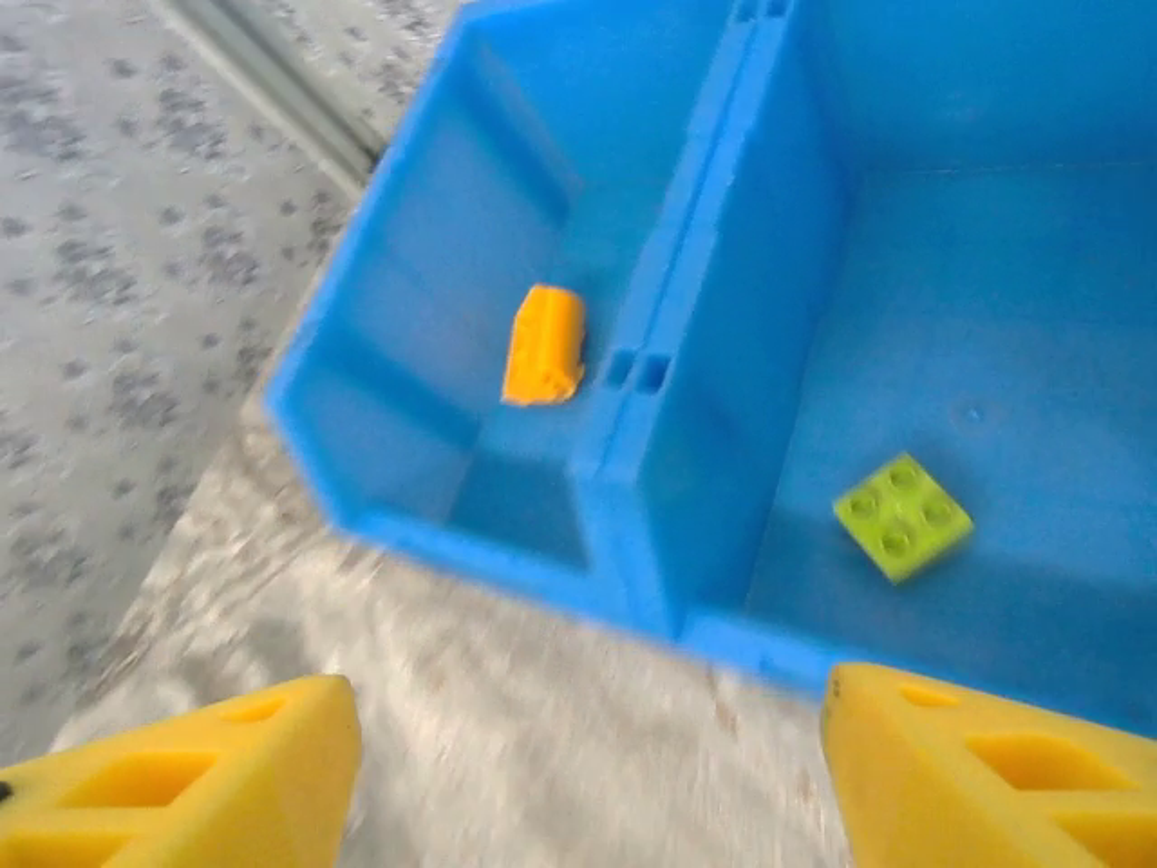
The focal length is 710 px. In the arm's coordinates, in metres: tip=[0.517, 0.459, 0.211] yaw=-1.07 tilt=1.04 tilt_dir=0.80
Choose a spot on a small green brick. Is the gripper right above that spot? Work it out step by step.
Small green brick: at (897, 514)
Where the gripper would land: (833, 782)
Gap right in the image ≈ 0.040 m
Gap up in the image ≈ 0.077 m
Image right, in the arm's axes = (cos(yaw), sin(yaw)) = (cos(-1.07), sin(-1.07)) = (0.480, -0.877)
Image up, in the arm's axes = (-sin(yaw), cos(yaw)) = (0.877, 0.480)
Move = gap right × image right + gap up × image up = 0.040 × (0.480, -0.877) + 0.077 × (0.877, 0.480) = (0.087, 0.002) m
New position = tip + move = (0.517, 0.459) + (0.087, 0.002) = (0.604, 0.461) m
Length of the move = √(0.087² + 0.002²) = 0.087 m
Lined up (within 0.02 m)? 0.087 ≥ 0.02, so no
